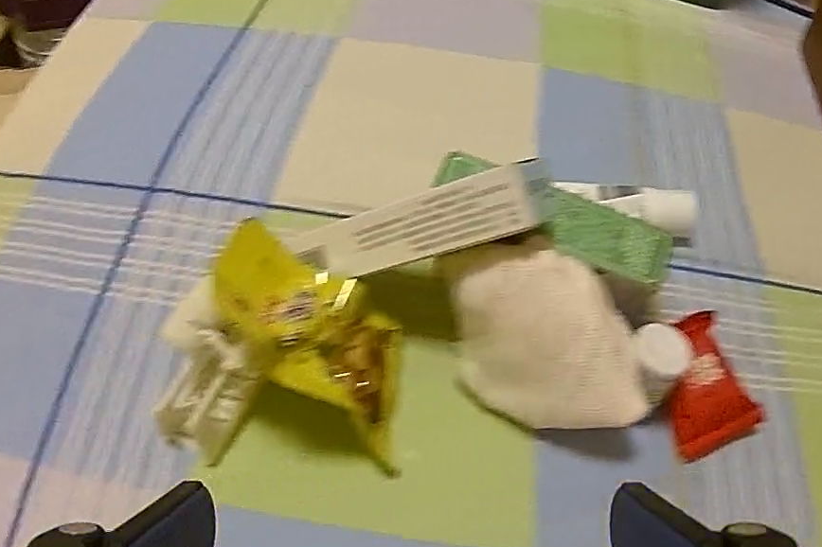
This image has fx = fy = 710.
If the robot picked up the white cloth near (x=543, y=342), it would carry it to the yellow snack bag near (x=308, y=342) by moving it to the left in the frame.
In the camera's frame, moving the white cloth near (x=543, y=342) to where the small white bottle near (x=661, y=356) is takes 0.05 m to the right, 0.01 m down and 0.01 m forward.
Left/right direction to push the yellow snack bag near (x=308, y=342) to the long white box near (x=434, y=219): right.
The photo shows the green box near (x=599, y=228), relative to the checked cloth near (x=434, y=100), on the right.
